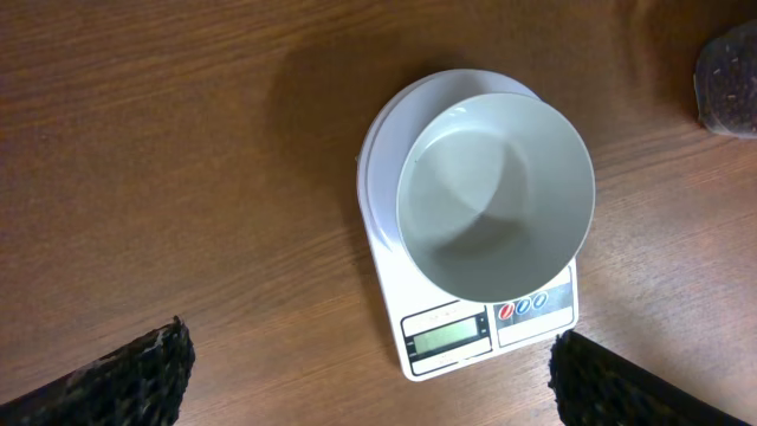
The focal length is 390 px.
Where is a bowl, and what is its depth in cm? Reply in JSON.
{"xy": [495, 191], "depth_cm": 26.1}
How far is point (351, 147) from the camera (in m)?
0.283
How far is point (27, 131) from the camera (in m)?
0.248
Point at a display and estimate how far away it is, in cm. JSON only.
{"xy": [461, 330], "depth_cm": 29.8}
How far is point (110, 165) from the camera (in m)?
0.259
